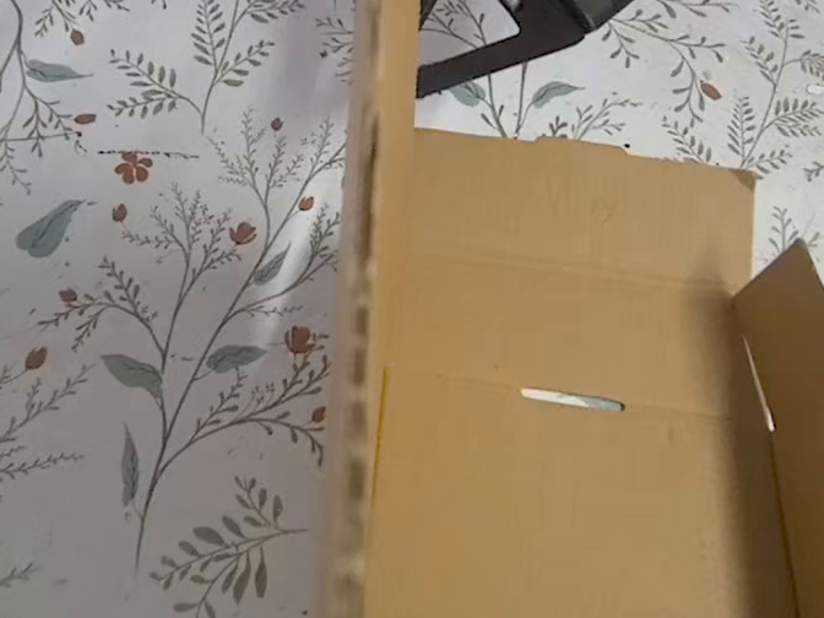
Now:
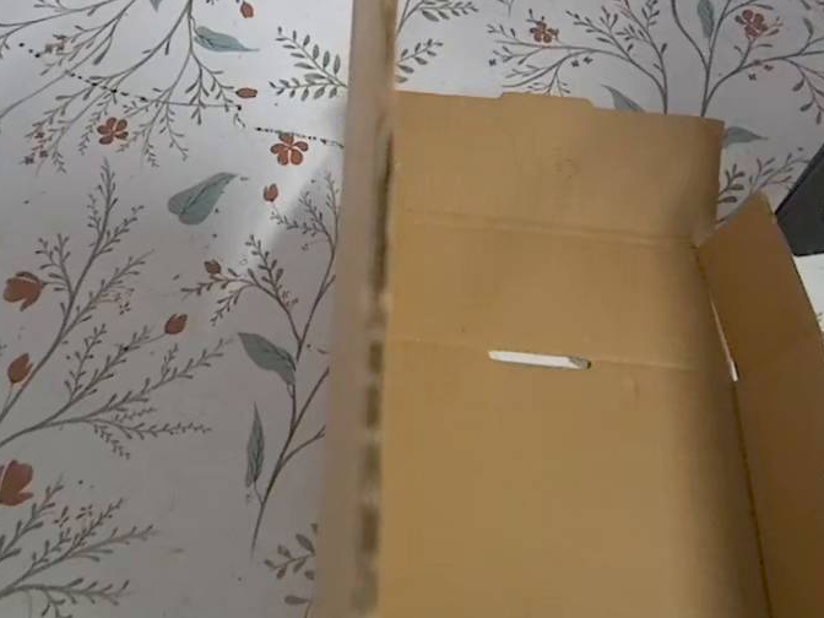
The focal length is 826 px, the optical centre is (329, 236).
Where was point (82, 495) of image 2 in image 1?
out of view
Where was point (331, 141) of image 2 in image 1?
[176, 153]
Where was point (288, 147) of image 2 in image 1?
[133, 165]
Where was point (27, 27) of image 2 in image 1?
out of view
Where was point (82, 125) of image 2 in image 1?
out of view
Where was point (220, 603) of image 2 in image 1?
out of view
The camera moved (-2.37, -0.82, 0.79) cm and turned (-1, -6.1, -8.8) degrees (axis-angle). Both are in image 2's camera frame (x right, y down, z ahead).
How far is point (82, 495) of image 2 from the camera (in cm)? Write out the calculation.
Match in image 1: out of view, so can't triangulate
Depth by eye ~ 29.1 cm
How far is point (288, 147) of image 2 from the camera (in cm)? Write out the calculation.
Match in image 1: (133, 165)
Lens distortion: small
With the camera's turn undone = (133, 165) rotated by (1, 6.1, 8.8) degrees = (237, 130)
Parallax in x = 237 - 288 = -51 px
Pixels from centre = 237 - 329 = -92 px
Depth = (focal length * move right - pixels from centre * move ahead) / parallax = (826 * (-2.37) - (-92) * 0.79) / (-51) = (-1957.62 - (-72.68)) / (-51) = -1884.94 / (-51) = 37.0 cm
